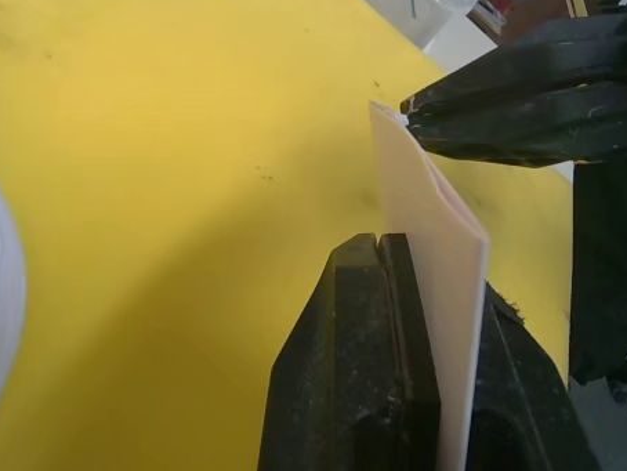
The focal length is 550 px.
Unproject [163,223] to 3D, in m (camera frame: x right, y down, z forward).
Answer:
(-0.040, -0.003, 0.151)

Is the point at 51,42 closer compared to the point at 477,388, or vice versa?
the point at 477,388

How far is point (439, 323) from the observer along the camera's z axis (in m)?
0.064

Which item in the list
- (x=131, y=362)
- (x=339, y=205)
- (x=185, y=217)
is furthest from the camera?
(x=339, y=205)

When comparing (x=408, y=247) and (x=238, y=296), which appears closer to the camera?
(x=408, y=247)

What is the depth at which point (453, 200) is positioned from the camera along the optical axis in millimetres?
65

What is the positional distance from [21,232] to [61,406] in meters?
0.041

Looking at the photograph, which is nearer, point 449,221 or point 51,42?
point 449,221

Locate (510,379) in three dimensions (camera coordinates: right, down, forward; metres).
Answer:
(0.023, 0.017, 0.062)

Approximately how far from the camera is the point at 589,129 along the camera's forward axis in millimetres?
126

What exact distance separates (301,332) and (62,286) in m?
0.079

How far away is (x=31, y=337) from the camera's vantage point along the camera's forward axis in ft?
0.382

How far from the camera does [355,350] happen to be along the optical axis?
0.208 feet

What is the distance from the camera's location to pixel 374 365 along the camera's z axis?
2.45 inches

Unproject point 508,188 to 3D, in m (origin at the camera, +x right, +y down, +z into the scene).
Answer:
(0.107, -0.025, 0.289)

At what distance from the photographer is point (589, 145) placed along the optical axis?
0.128 meters

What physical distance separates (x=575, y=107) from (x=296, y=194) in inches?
3.70

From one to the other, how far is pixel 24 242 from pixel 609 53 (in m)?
0.146

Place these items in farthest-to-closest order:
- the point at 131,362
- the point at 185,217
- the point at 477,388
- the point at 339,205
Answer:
the point at 339,205 > the point at 185,217 > the point at 131,362 > the point at 477,388

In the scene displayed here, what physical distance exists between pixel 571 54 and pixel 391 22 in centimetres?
24.5

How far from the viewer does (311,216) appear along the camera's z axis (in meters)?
0.184

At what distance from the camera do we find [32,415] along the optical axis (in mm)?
109

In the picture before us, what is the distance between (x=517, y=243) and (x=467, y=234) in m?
0.216
